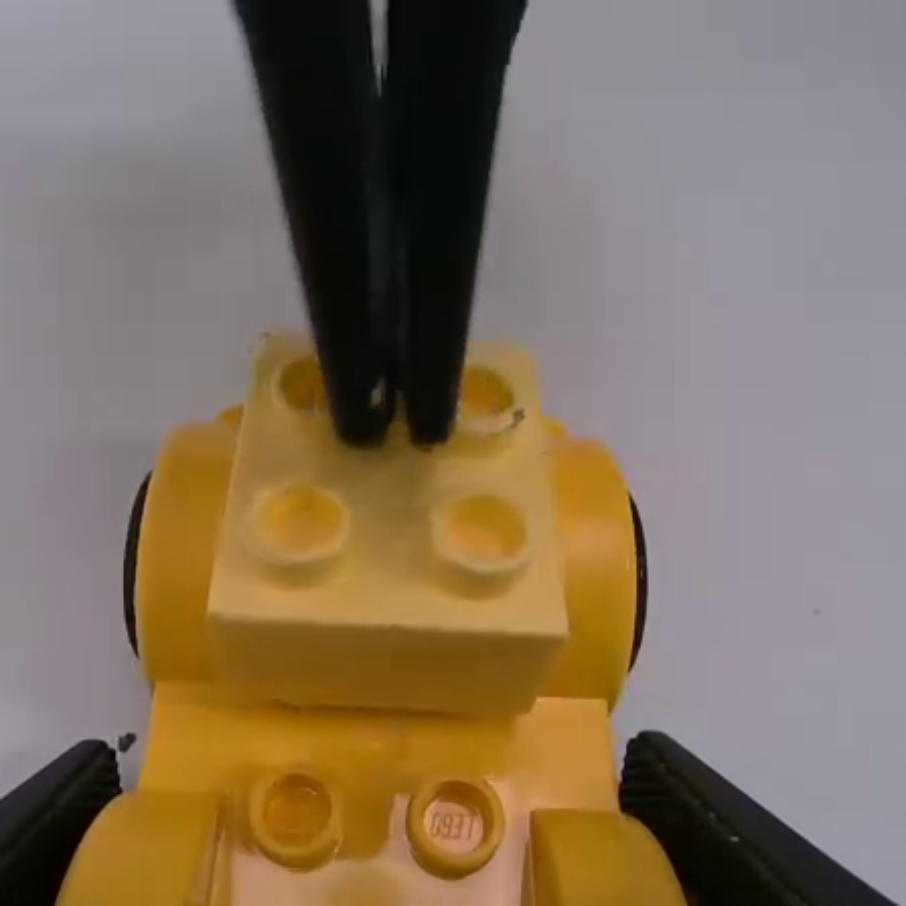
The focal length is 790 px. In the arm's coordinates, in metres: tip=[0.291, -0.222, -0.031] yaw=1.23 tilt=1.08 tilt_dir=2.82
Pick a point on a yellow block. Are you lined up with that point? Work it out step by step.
Yellow block: at (388, 578)
Spot straight below the gripper: (372, 781)
Error right in the image ≈ 0.002 m
Error up in the image ≈ 0.009 m
Image right, in the arm's axes = (cos(yaw), sin(yaw)) = (cos(1.23), sin(1.23)) = (0.334, 0.942)
Image up, in the arm's axes = (-sin(yaw), cos(yaw)) = (-0.942, 0.334)
Move = error right * image right + error up * image up = 0.002 * (0.334, 0.942) + 0.009 * (-0.942, 0.334) = (-0.008, 0.005) m
Target = tip + move = (0.291, -0.222) + (-0.008, 0.005) = (0.283, -0.217) m
Length of the move = sqrt((-0.008)^2 + 0.005^2) = 0.009 m
Lined up (within 0.02 m)? 0.009 < 0.02, so yes
